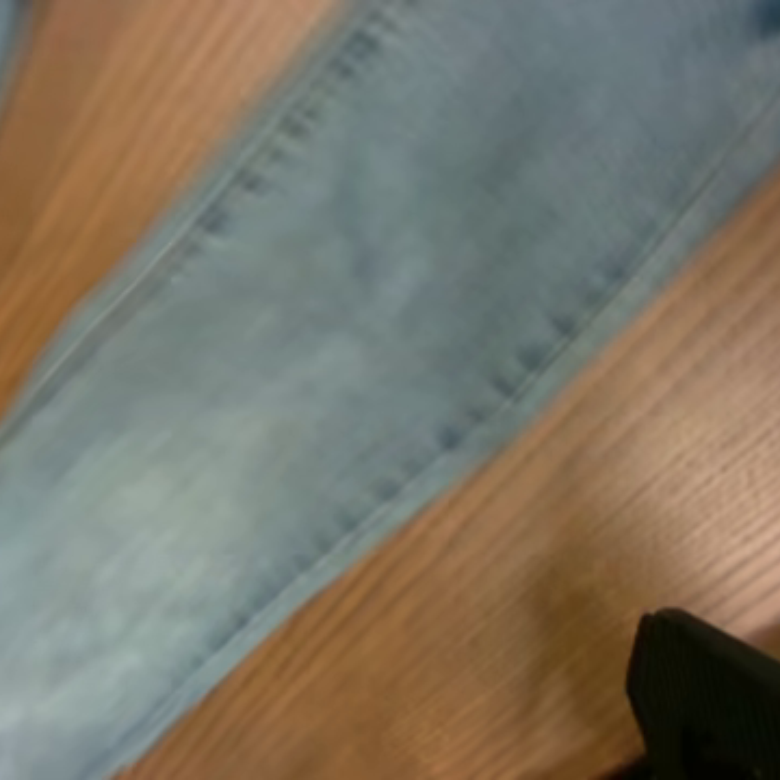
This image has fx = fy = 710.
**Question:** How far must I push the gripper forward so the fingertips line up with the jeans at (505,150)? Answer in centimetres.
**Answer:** 18.8 centimetres

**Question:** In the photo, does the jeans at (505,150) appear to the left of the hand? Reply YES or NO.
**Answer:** NO

